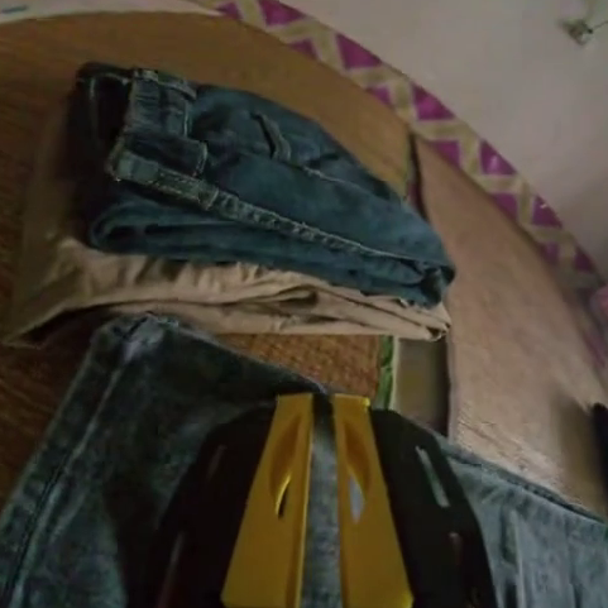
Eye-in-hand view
Prompt: How far does pixel column 354, row 229 lie from the point of view of this shot?
Options: 0.141 m | 0.331 m | 0.216 m
Response: 0.331 m

Prompt: Between pixel column 336, row 379 and pixel column 501, row 506, what's the distance?
Options: 0.116 m | 0.246 m
Response: 0.246 m

Prompt: Which is the far one, pixel column 336, row 379 or pixel column 410, row 148?
Options: pixel column 336, row 379 | pixel column 410, row 148
Response: pixel column 410, row 148

Prompt: For this image, determine the depth of pixel column 297, row 358.
Options: 0.830 m | 0.294 m | 0.175 m | 0.494 m
Response: 0.294 m

